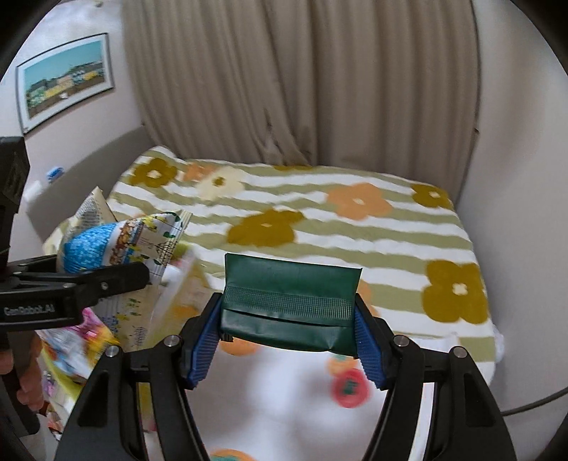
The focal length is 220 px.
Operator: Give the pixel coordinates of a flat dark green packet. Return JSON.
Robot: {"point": [289, 304]}
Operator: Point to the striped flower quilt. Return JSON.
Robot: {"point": [320, 226]}
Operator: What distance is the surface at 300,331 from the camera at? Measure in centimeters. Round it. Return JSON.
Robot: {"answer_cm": 10}
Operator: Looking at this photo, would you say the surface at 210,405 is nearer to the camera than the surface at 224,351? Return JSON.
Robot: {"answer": true}
